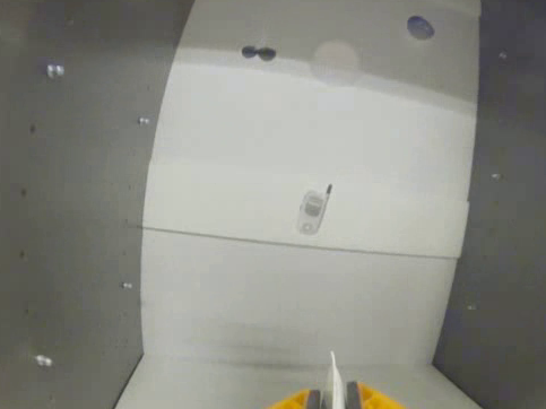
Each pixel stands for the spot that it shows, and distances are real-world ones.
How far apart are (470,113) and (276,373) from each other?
40.4cm

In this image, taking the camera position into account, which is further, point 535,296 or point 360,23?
point 360,23

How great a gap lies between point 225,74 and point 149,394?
0.351m

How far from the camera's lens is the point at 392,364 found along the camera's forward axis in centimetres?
37.4

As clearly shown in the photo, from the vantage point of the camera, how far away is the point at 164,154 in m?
0.349

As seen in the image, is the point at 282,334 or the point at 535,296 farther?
the point at 282,334

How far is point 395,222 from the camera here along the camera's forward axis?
36.4 centimetres

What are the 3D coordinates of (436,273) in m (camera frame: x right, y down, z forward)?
(0.185, 0.090, 0.374)

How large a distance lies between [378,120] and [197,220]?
0.221 meters

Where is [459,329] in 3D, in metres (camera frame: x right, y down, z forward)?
(0.203, 0.160, 0.342)

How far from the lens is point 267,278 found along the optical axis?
357mm

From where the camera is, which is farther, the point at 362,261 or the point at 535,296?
the point at 362,261

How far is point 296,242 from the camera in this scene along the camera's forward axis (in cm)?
35.7

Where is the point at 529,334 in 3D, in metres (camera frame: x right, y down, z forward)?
(0.217, 0.130, 0.236)

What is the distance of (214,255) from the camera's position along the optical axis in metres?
0.353

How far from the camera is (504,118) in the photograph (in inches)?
12.49

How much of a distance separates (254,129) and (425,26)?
0.258 metres

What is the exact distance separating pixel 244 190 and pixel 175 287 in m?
0.132

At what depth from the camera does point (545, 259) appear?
23.9 centimetres

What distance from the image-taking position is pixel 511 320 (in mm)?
264

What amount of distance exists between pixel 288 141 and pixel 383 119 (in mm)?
107
